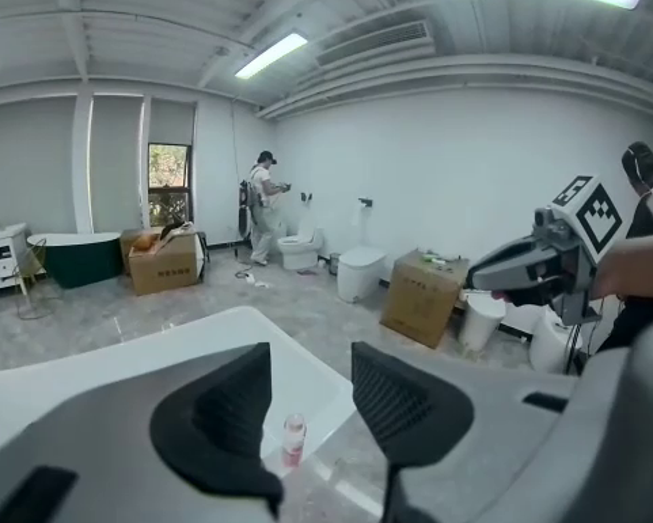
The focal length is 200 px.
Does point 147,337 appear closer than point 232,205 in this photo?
Yes

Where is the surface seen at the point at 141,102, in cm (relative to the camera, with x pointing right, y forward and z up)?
(-276.0, 184.1, 235.4)

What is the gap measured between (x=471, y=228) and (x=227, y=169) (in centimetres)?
387.4

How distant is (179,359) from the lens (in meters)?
0.706

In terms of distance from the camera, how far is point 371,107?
2.338m

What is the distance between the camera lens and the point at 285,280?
8.819ft

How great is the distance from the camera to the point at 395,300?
1.832m

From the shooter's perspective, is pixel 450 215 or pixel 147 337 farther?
pixel 450 215

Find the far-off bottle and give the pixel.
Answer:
(295, 436)

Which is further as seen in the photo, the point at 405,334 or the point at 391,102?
the point at 391,102

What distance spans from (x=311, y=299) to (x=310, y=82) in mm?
3043

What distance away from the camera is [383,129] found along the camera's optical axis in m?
2.324

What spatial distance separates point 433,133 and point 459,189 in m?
0.707

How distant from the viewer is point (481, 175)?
1777mm

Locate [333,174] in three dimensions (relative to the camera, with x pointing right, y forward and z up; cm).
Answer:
(11.6, 298.9, 133.9)

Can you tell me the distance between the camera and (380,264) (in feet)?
8.279

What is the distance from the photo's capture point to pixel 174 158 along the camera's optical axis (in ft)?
8.735

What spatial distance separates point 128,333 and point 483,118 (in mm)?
3987
